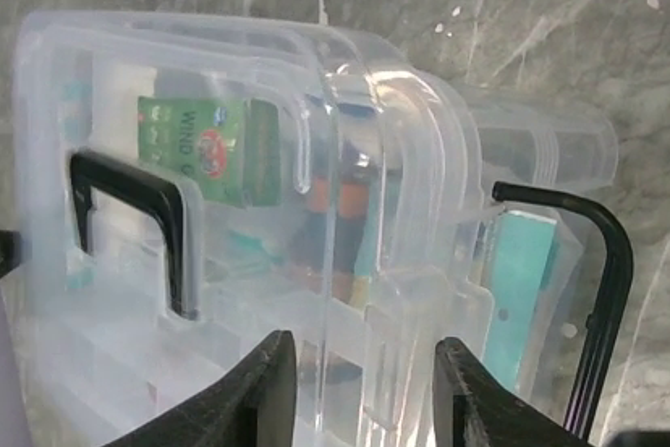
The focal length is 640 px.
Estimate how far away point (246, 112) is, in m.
0.18
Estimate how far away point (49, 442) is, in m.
0.65
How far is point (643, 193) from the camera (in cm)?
24.2
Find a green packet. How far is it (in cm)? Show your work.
Position in the image: (217, 141)
Edge pixels: (209, 99), (209, 200)
Apparent size = 200 - 99 = 101 px
True size: about 3.0 cm
Depth = focal length * true size / apparent size = 640 * 3.0 / 101 = 19.0 cm
